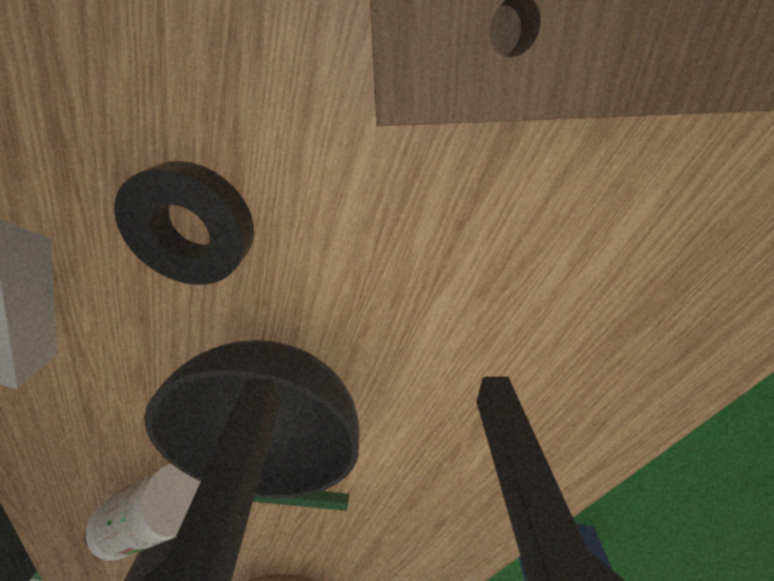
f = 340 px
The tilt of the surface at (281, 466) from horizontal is 73°.
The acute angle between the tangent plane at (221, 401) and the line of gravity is 47°.
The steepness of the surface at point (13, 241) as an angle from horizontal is 90°.
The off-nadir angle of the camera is 33°.
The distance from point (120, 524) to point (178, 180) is 13.0 in.
